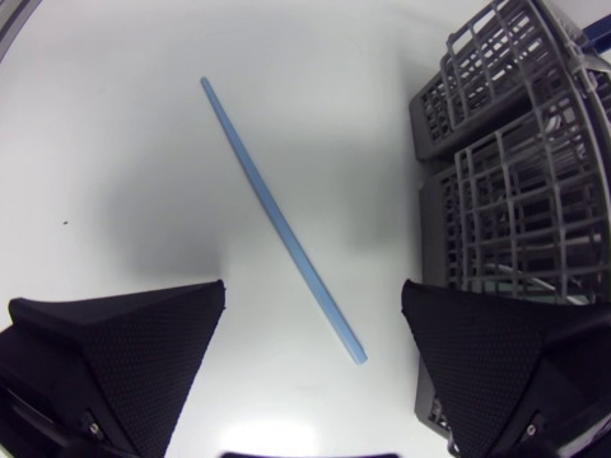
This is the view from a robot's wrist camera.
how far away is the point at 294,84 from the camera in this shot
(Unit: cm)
about 15.8 centimeters

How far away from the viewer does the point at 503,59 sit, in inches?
about 3.7 inches

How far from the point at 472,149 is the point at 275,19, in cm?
about 15.6 centimeters

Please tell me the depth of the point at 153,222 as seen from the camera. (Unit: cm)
about 13.0 centimeters

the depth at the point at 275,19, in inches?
about 6.4 inches

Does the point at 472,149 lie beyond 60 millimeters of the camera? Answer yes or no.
yes

